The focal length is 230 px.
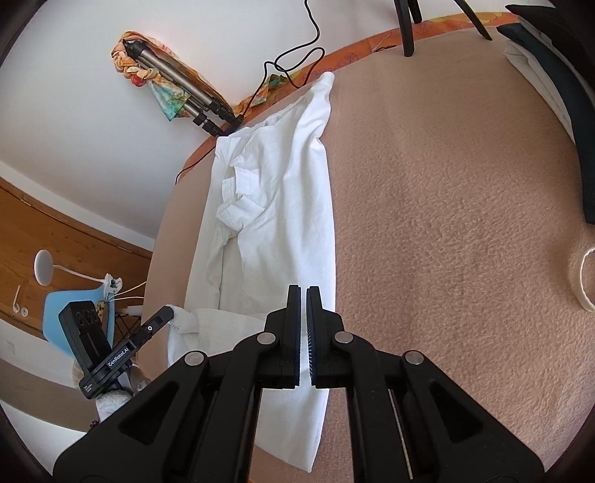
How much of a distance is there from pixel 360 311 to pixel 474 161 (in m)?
0.14

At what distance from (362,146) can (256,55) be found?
320 millimetres

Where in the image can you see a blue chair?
(54,315)

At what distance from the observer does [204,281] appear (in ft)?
0.88

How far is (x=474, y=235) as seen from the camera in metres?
0.11

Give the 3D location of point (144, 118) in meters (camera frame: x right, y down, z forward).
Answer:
(-0.425, -0.319, 0.469)

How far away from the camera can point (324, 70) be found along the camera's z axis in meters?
0.30

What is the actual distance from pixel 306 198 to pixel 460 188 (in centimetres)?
12.5

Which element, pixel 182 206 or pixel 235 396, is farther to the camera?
pixel 182 206

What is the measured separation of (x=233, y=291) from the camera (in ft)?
0.73

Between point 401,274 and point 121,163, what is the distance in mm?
964

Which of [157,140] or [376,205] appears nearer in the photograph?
[376,205]

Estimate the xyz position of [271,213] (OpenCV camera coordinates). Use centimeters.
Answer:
(-2.6, -2.0, 21.5)

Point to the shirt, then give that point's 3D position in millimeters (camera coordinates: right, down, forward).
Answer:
[275, 222], at (-21, -10, 210)

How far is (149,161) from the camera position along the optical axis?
65.7 cm

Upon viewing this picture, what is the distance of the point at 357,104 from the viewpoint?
0.708ft

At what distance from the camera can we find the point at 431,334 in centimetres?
10.8

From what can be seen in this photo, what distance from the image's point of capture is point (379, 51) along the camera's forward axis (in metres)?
0.23
